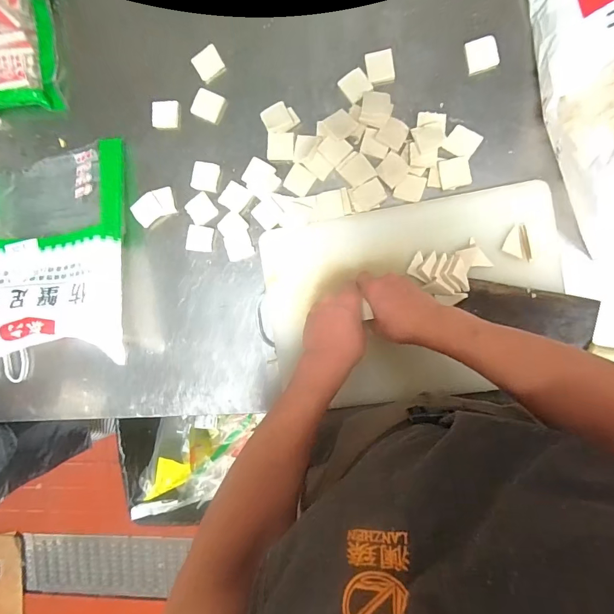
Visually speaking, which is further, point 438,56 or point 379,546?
point 438,56

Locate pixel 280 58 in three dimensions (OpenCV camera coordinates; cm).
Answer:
(-4.3, -40.7, 64.4)

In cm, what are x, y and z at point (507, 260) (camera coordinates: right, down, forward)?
(28.8, -6.6, 56.6)

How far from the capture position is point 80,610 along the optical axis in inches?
68.95

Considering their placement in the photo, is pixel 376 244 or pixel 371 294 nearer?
pixel 371 294

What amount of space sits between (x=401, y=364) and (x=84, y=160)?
2.067 feet

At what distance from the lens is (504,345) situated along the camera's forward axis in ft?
1.291

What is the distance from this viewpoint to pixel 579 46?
509mm

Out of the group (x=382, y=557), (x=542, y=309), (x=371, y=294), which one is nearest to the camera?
(x=382, y=557)

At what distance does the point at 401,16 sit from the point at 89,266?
2.068 feet

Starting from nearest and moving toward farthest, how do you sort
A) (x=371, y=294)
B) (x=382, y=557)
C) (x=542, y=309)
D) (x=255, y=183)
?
(x=382, y=557) → (x=371, y=294) → (x=542, y=309) → (x=255, y=183)

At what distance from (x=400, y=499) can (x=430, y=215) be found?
451 millimetres

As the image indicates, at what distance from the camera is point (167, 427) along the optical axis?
3.063 ft

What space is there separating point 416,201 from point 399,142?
9.4cm

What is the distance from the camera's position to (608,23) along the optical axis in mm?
488

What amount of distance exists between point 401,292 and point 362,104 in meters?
0.322

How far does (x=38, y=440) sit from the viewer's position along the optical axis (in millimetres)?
914

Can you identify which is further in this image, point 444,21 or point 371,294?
point 444,21

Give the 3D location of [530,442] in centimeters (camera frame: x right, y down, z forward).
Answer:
(15.2, 9.3, 26.8)

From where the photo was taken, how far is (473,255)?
0.576 metres

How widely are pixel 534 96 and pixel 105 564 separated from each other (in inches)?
84.20

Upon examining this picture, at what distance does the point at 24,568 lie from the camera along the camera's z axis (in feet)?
5.709

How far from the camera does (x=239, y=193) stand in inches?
25.74
